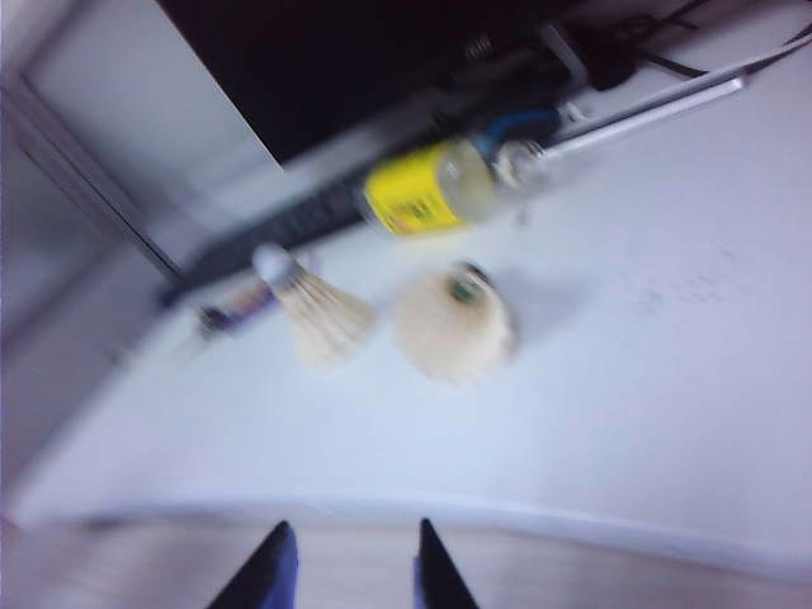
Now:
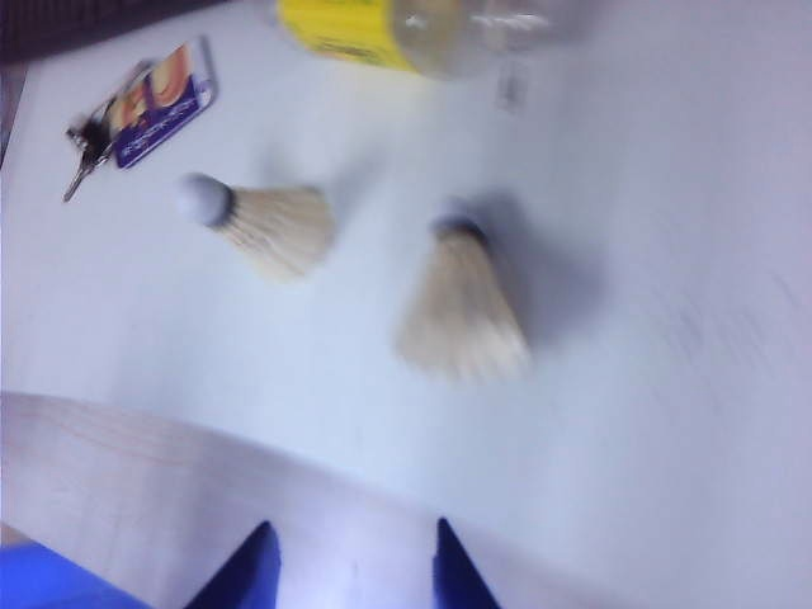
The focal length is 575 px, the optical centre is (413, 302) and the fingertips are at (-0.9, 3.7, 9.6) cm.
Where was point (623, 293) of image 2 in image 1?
[598, 294]
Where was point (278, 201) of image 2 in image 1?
[332, 290]
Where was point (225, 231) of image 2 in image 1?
[289, 294]
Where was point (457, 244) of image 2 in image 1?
[464, 276]
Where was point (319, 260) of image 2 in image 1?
[356, 343]
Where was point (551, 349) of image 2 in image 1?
[538, 343]
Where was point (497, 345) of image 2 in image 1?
[491, 342]
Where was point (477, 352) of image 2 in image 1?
[474, 350]
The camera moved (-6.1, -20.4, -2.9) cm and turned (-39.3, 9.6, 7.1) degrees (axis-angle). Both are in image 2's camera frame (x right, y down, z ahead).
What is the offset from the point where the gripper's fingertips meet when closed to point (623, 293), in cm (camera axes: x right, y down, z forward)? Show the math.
Same point in image 1: (598, 294)
Lens distortion: small
With the camera's turn undone = (598, 294) rotated by (39.3, -9.6, -7.1) degrees = (500, -196)
Shift in y = -196 - 293 = -489 px
Pixels from centre = -196 - 302 = -498 px
Depth = (focal length * move down - pixels from centre * move ahead) / shift = (575 * (-20.4) - (-498) * (-2.9)) / (-489) = (-11730 - 1444.2) / (-489) = -13174.2 / (-489) = 26.9 cm
Right of the camera = (x - centre x) * depth / focal length = (623 - 413) * 26.9 / 575 = 9.8 cm
Down from the camera = (y - centre y) * depth / focal length = (293 - 302) * 26.9 / 575 = -0.4 cm
Offset = (right, down, depth) - fingertips = (9.8, -0.4, 26.9) - (-0.9, 3.7, 9.6) = (10.7, -4.1, 17.3) cm
Between the fingers? no
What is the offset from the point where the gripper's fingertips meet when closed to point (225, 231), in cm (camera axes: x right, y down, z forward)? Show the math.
Same point in image 1: (289, 294)
Lens distortion: small
With the camera's turn undone = (289, 294) rotated by (39.3, -9.6, -7.1) degrees = (92, -166)
Shift in y = -166 - 231 = -397 px
Pixels from centre = -166 - 302 = -468 px
Depth = (focal length * move down - pixels from centre * move ahead) / shift = (575 * (-20.4) - (-468) * (-2.9)) / (-397) = (-11730 - 1357.2) / (-397) = -13087.2 / (-397) = 33.0 cm
Right of the camera = (x - centre x) * depth / focal length = (225 - 413) * 33.0 / 575 = -10.8 cm
Down from the camera = (y - centre y) * depth / focal length = (231 - 302) * 33.0 / 575 = -4.1 cm
Offset = (right, down, depth) - fingertips = (-10.8, -4.1, 33.0) - (-0.9, 3.7, 9.6) = (-9.9, -7.8, 23.4) cm
Between the fingers? no
